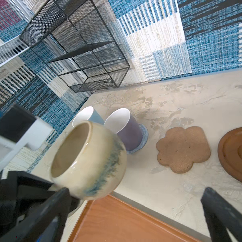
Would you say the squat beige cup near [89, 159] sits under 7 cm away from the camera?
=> no
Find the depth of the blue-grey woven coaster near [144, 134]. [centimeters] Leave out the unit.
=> 41.1
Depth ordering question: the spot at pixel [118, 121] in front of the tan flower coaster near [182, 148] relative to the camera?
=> no
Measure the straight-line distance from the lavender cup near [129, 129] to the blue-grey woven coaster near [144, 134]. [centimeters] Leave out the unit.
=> 8.2
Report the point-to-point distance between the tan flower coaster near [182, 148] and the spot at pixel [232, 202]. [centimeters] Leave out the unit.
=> 12.7
